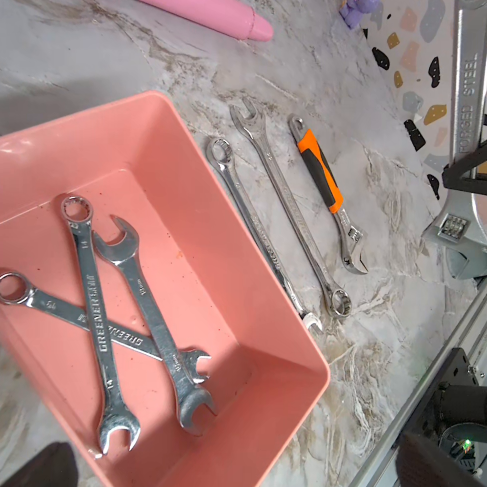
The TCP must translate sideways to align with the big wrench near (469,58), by 0.17 m right.
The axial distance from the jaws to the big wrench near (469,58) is 0.22 m.
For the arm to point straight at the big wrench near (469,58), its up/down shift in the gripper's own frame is 0.10 m up.
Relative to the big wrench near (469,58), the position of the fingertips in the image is lower.
